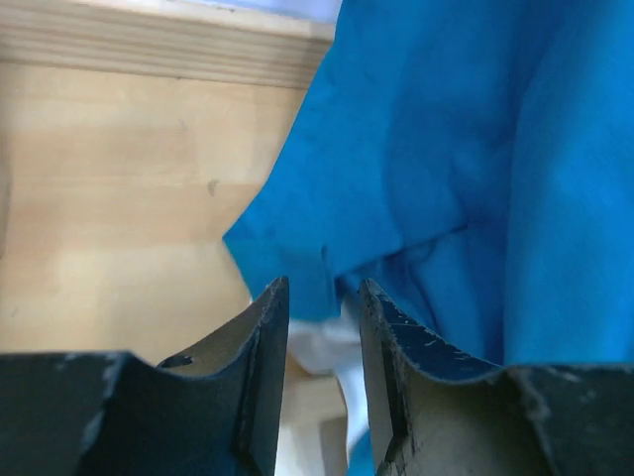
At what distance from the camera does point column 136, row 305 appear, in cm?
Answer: roughly 19.9cm
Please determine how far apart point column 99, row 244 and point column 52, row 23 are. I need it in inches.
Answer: roughly 5.2in
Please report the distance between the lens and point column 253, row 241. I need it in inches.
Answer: roughly 8.1in
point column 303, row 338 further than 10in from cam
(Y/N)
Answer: N
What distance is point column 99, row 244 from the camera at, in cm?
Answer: roughly 20.5cm
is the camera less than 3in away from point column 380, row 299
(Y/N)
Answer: N
